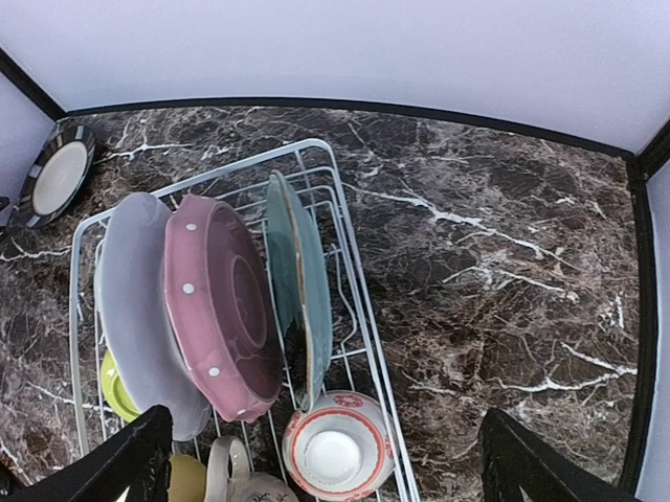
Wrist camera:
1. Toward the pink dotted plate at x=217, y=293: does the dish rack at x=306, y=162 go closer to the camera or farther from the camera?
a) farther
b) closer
b
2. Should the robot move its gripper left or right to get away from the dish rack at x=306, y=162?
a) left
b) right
b
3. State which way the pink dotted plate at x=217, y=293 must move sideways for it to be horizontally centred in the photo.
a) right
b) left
a
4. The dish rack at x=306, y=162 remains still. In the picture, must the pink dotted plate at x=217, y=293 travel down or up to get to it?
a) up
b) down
a
